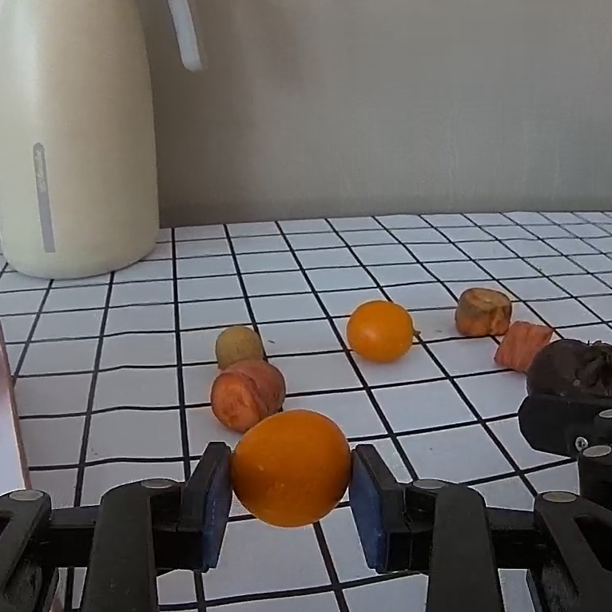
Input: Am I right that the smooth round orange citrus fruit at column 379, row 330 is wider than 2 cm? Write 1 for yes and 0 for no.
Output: 1
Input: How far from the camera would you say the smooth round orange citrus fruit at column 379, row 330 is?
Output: Approx. 31.5 cm.
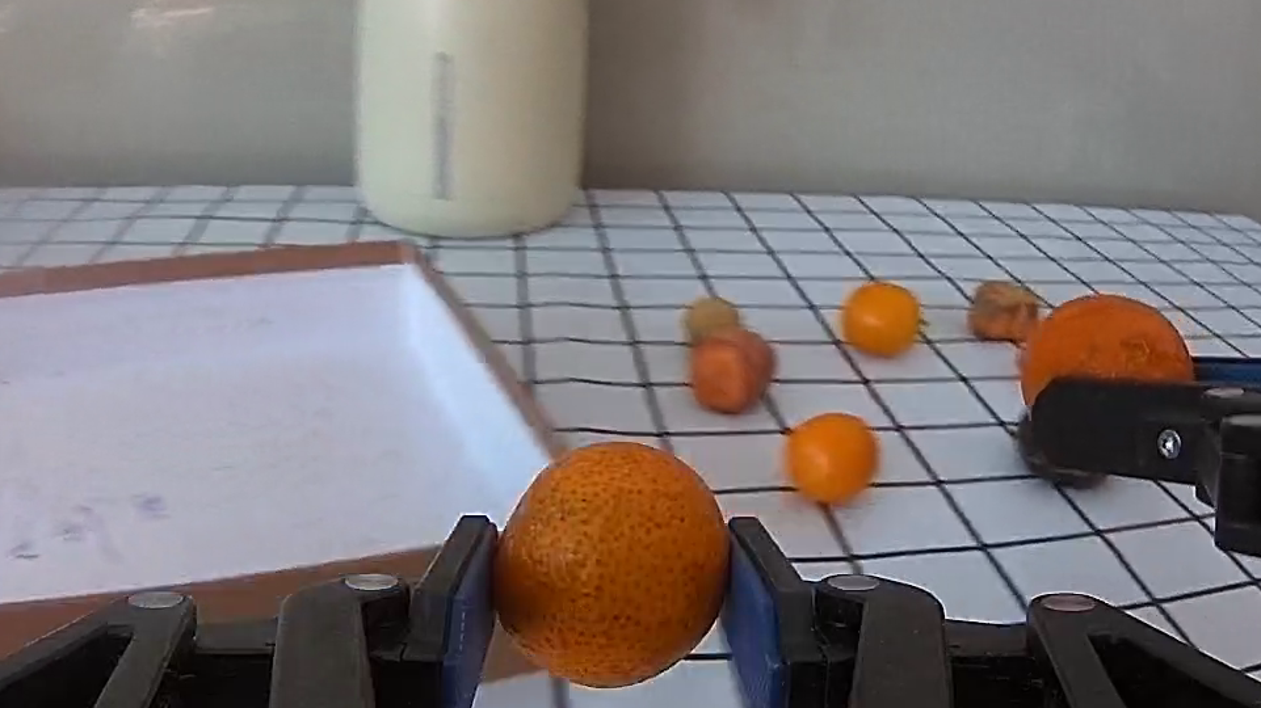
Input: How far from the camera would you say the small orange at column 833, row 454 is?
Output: Approx. 30.9 cm.
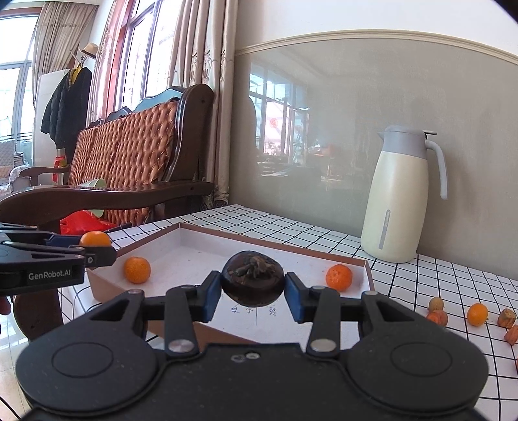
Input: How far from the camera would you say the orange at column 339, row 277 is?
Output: Approx. 31.6 cm.
